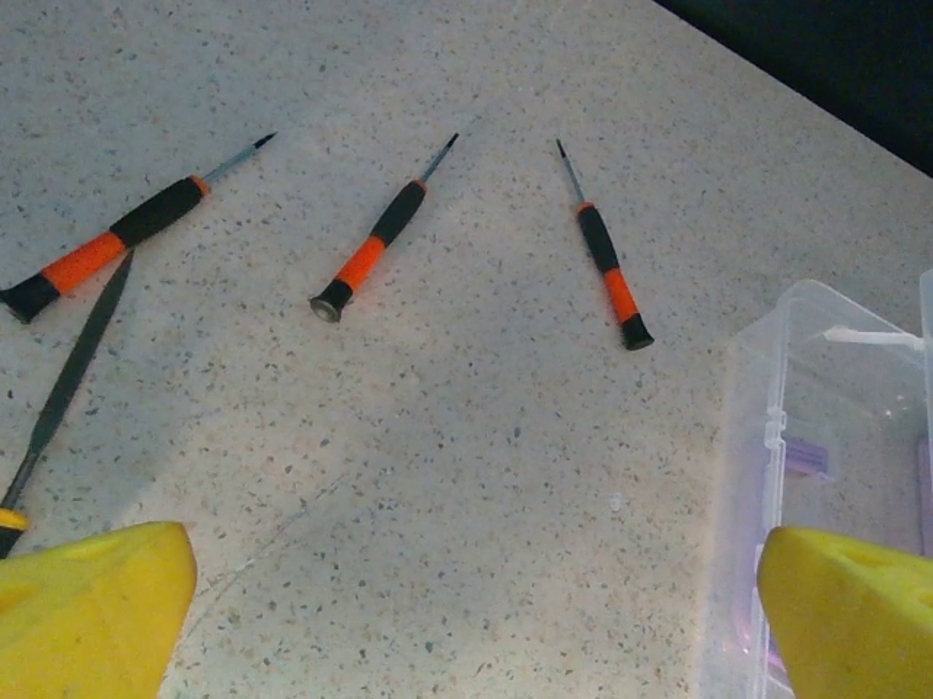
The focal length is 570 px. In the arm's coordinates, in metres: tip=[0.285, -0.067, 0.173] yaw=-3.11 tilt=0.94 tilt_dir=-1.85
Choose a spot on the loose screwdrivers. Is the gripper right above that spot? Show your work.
Loose screwdrivers: pixel (369, 259)
Spot straight below the gripper: (323, 575)
Offset right in the picture: about 0.005 m
Offset up in the picture: about 0.144 m
Picture right, in the arm's axes = (cos(yaw), sin(yaw)) = (cos(-3.11), sin(-3.11)) = (-1.000, -0.032)
Picture up, in the arm's axes = (-sin(yaw), cos(yaw)) = (0.032, -1.000)
Move = offset right * picture right + offset up * picture up = 0.005 * (-1.000, -0.032) + 0.144 * (0.032, -1.000) = (0.000, -0.144) m
Goal = tip + move = (0.285, -0.067) + (0.000, -0.144) = (0.285, -0.211) m
Length of the move = sqrt(0.000^2 + (-0.144)^2) = 0.144 m
Lined up (within 0.02 m)? 0.144 >= 0.02, so no
